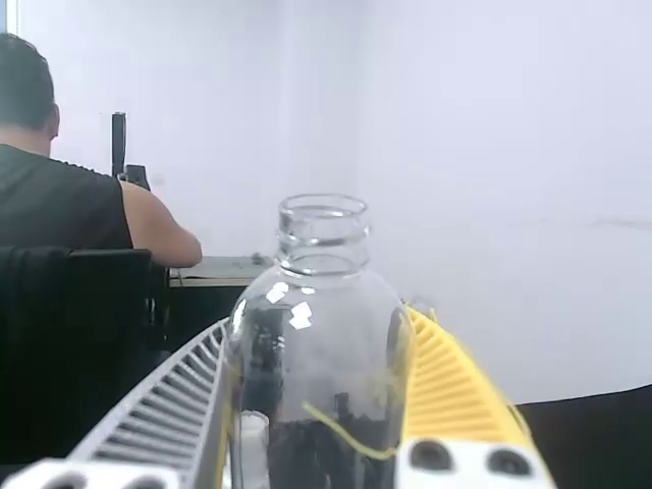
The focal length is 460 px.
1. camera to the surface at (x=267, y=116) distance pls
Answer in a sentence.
The surface at (x=267, y=116) sits 1.958 m from the camera.
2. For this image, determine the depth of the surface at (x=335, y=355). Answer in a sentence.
The range from the camera to the surface at (x=335, y=355) is 0.099 m.
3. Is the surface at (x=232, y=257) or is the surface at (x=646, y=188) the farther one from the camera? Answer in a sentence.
Of the surface at (x=232, y=257) and the surface at (x=646, y=188), the camera is farther from the surface at (x=232, y=257).
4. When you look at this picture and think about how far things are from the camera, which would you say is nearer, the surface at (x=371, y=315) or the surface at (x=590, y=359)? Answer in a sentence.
Of the surface at (x=371, y=315) and the surface at (x=590, y=359), the lower depth value goes to the surface at (x=371, y=315).
